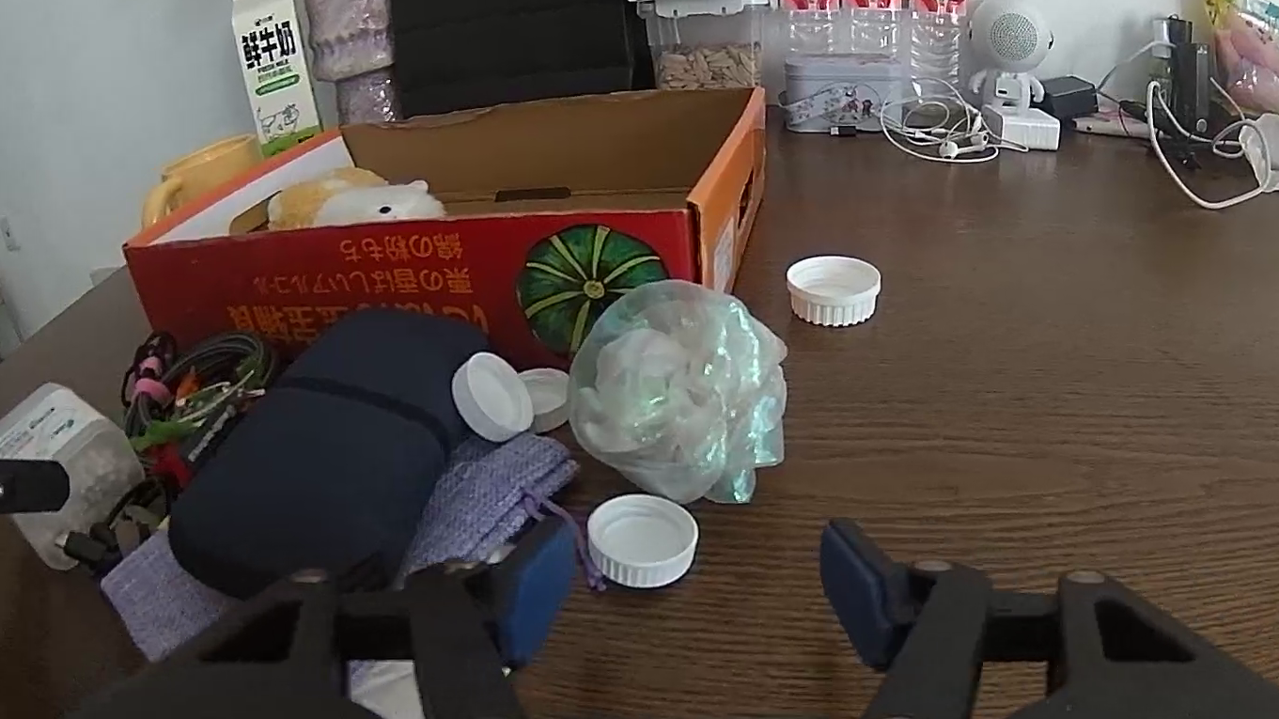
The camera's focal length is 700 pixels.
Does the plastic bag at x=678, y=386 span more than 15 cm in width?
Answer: nope
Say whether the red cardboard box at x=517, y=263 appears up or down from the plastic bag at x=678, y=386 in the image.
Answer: up
